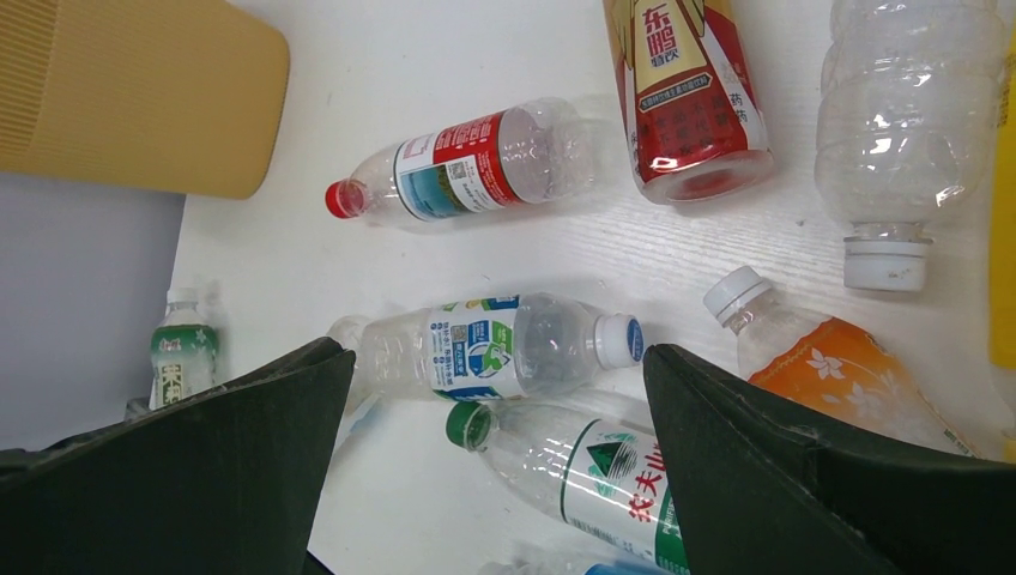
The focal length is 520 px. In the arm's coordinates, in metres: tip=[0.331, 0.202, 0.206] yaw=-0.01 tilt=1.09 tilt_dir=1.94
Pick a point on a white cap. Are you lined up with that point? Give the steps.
White cap: pixel (742, 286)
Going straight down, the gripper lands at: (690, 342)
Error right in the image ~ 0.039 m
Error up in the image ~ 0.028 m
Image right, in the arm's axes = (cos(yaw), sin(yaw)) = (cos(-0.01), sin(-0.01)) = (1.000, -0.010)
Image up, in the arm's axes = (-sin(yaw), cos(yaw)) = (0.010, 1.000)
Move = error right * image right + error up * image up = 0.039 * (1.000, -0.010) + 0.028 * (0.010, 1.000) = (0.039, 0.028) m
Goal = tip + move = (0.331, 0.202) + (0.039, 0.028) = (0.370, 0.230) m
Distance to move = sqrt(0.039**2 + 0.028**2) = 0.048 m
Lined up (within 0.02 m)? 0.048 >= 0.02, so no
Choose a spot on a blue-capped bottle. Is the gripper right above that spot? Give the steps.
Blue-capped bottle: pixel (524, 346)
Going straight down, the gripper lands at: (690, 342)
Error right in the image ~ -0.076 m
Error up in the image ~ -0.003 m
Image right, in the arm's axes = (cos(yaw), sin(yaw)) = (cos(-0.01), sin(-0.01)) = (1.000, -0.010)
Image up, in the arm's axes = (-sin(yaw), cos(yaw)) = (0.010, 1.000)
Move = error right * image right + error up * image up = -0.076 * (1.000, -0.010) + (-0.003) * (0.010, 1.000) = (-0.076, -0.002) m
Goal = tip + move = (0.331, 0.202) + (-0.076, -0.002) = (0.255, 0.200) m
Distance to move = sqrt((-0.076)**2 + (-0.002)**2) = 0.076 m
Lined up (within 0.02 m)? 0.076 >= 0.02, so no
